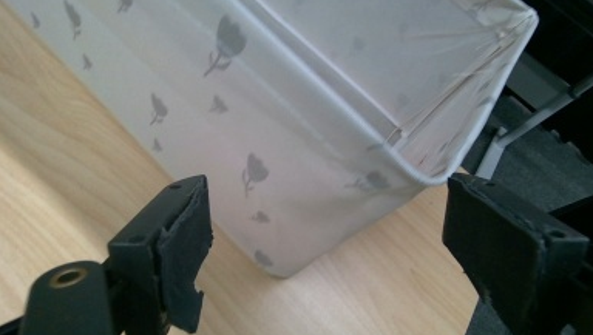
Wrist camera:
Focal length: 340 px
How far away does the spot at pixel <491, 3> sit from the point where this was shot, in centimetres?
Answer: 31.8 cm
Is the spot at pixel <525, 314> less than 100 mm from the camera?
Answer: yes
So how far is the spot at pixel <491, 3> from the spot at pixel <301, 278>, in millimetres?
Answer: 317 mm
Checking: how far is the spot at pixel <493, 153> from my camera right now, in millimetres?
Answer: 1608 mm
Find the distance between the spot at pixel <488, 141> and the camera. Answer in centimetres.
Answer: 169.5 cm
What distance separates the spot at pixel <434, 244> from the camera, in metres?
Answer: 0.378 m
